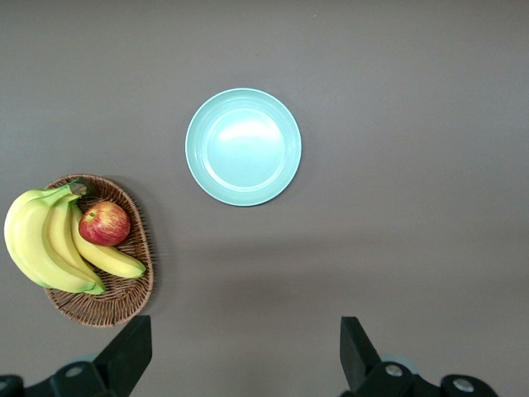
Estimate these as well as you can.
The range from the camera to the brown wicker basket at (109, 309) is 0.588 m.
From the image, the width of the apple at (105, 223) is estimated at 0.075 m.
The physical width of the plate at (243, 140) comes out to 0.197 m.
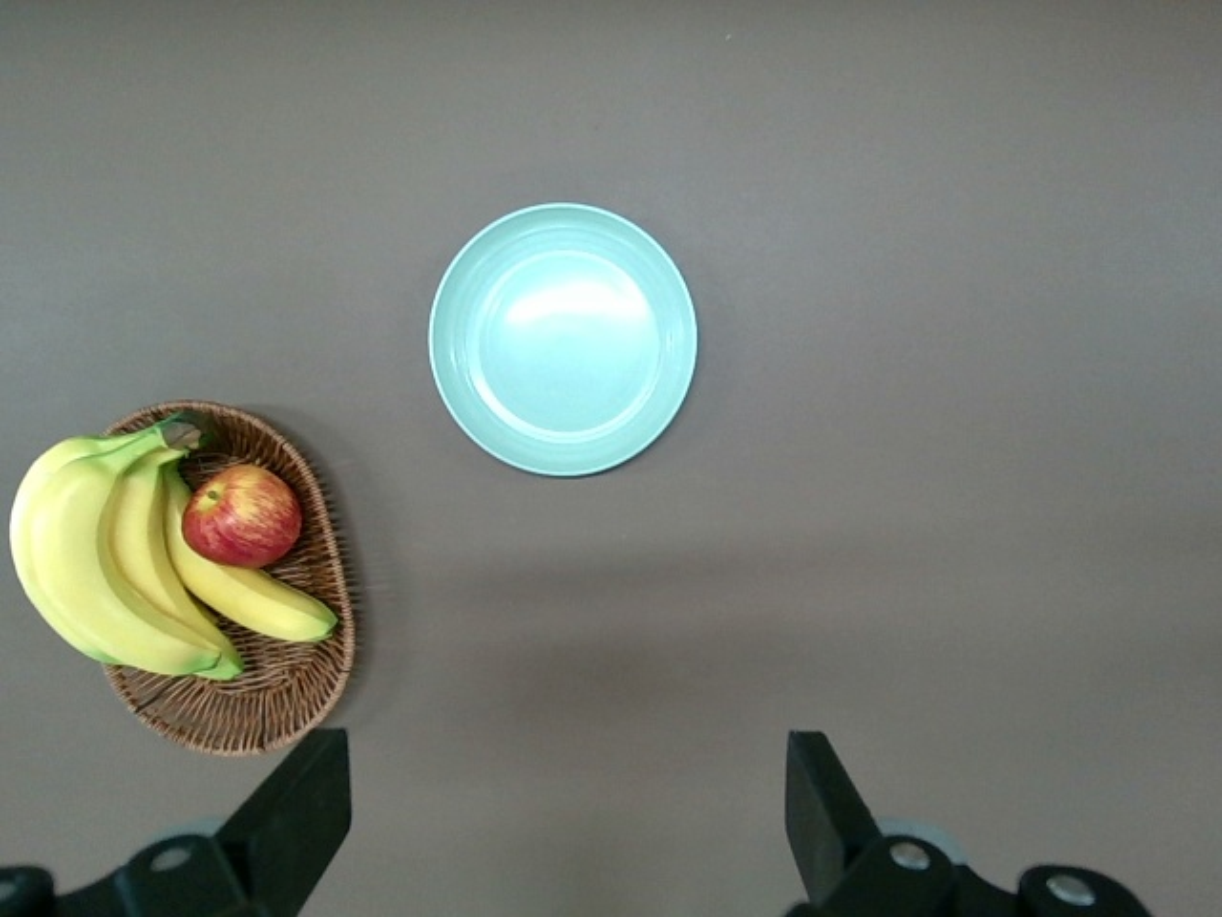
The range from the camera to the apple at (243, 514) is 0.512 m.
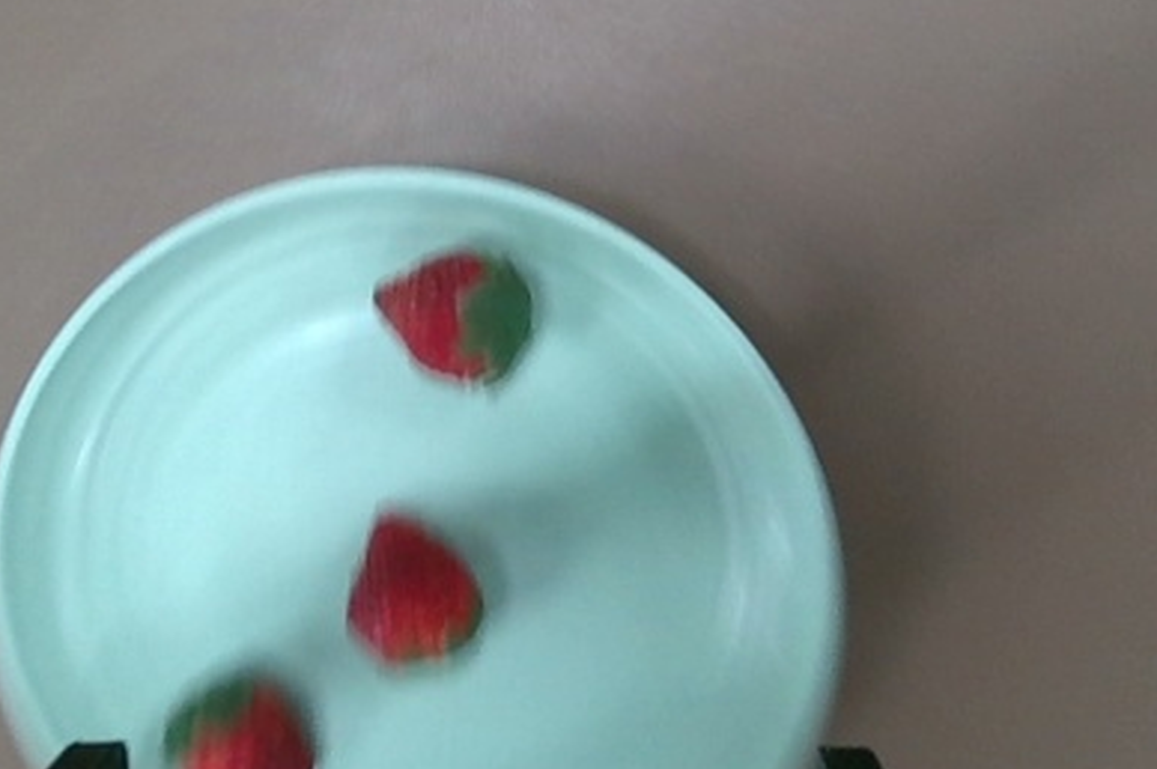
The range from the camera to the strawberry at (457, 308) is 0.254 m.
